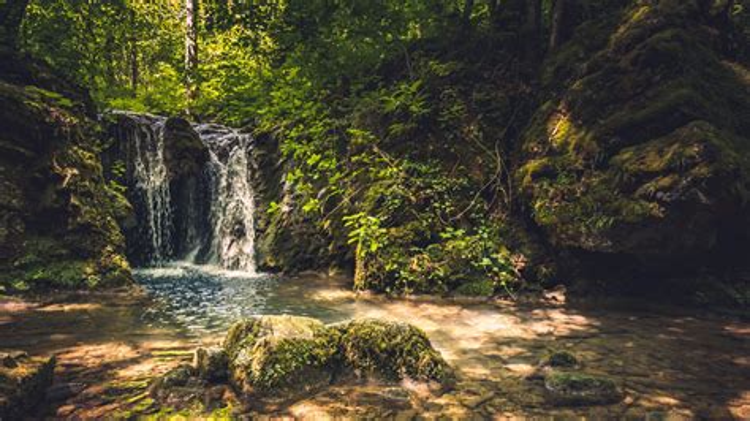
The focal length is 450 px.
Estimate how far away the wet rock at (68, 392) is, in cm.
391.2
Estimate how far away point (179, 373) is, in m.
4.105
